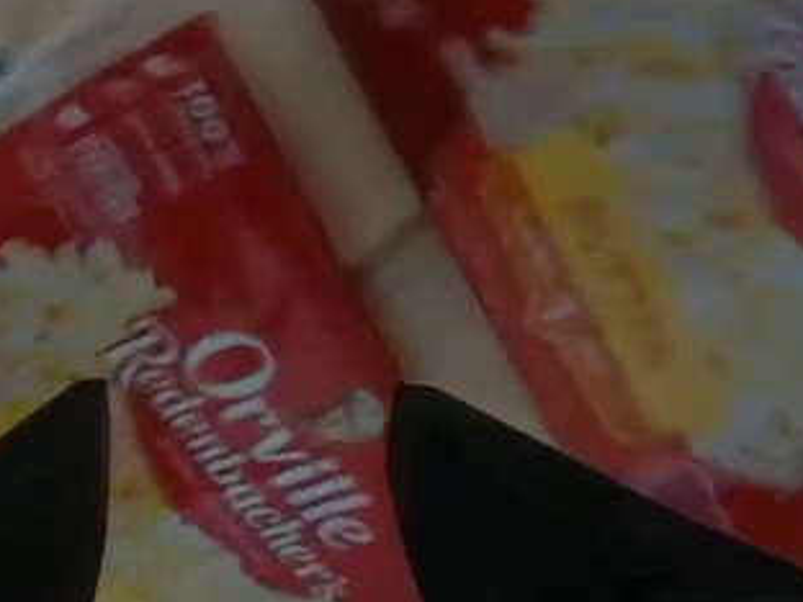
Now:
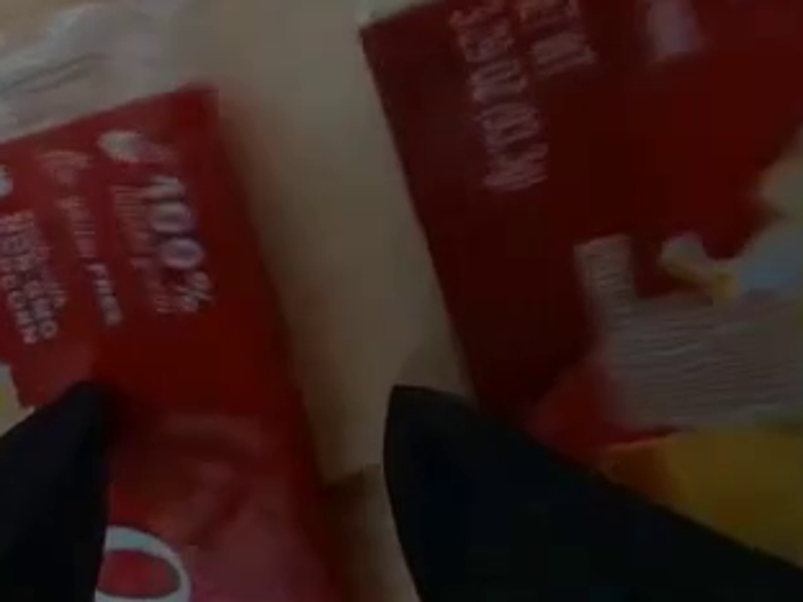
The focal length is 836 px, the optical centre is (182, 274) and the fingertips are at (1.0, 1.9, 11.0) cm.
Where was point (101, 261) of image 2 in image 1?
[159, 150]
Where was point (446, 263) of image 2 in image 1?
[376, 83]
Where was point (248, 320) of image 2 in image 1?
[270, 162]
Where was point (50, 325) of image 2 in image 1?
[132, 206]
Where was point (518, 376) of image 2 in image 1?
[424, 137]
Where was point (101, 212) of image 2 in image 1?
[152, 116]
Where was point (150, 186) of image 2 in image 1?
[183, 88]
